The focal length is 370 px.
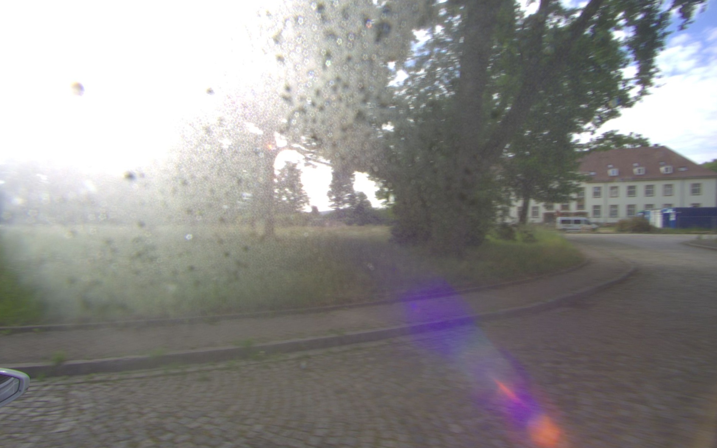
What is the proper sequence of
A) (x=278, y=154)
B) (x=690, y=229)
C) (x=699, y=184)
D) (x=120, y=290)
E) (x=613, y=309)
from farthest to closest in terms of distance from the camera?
(x=699, y=184)
(x=690, y=229)
(x=278, y=154)
(x=613, y=309)
(x=120, y=290)

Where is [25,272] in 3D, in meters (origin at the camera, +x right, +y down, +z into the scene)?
(-6.33, 0.88, 7.07)

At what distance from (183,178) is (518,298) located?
31122mm

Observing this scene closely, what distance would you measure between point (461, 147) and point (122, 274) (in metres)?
9.44

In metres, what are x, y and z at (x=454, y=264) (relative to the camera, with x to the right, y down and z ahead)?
(2.47, 1.00, 9.55)

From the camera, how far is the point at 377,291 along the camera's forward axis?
727cm

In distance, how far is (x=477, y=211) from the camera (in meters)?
13.2

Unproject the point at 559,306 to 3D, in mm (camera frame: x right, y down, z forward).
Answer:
(3961, 1571, 7310)

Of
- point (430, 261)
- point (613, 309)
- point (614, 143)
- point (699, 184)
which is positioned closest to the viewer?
point (613, 309)

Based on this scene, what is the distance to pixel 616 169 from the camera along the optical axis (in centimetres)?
7726

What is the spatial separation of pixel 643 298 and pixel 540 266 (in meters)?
3.42

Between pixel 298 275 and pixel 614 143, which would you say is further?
pixel 614 143

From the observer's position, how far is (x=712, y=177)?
229 ft

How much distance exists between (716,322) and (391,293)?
5.12 meters

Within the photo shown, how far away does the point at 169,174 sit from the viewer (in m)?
32.6

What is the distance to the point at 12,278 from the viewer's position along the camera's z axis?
6407 millimetres

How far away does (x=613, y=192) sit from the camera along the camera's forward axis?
76.7 m

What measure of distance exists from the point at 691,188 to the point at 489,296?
88878mm

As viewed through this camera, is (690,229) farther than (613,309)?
Yes

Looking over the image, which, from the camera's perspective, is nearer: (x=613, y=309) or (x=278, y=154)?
(x=613, y=309)

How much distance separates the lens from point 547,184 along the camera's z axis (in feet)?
117

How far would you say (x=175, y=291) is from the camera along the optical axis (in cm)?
626

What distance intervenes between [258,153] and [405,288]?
54.7 feet
